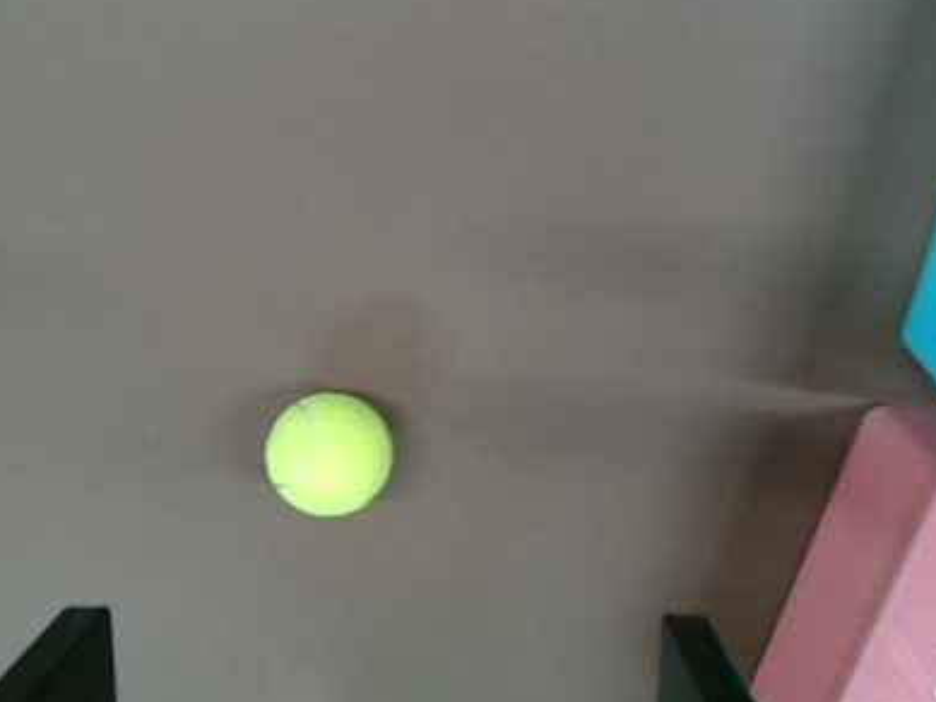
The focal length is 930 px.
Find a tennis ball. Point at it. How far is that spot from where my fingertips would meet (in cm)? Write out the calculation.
Where the fingertips would meet: pixel (394, 633), depth ≈ 16.4 cm
Tennis ball: pixel (330, 433), depth ≈ 42.9 cm
Forward = object depth - fingertip depth = 42.9 - 16.4 = 26.5 cm
Right of the fingertips ≈ -4.7 cm
Down from the fingertips ≈ 0.4 cm
Total distance = √(forward² + right² + down²) = √(26.5² + (-4.7)² + 0.4²) = 26.9 cm
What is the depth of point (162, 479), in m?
0.500
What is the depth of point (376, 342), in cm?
46.8
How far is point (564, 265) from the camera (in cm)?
45.2
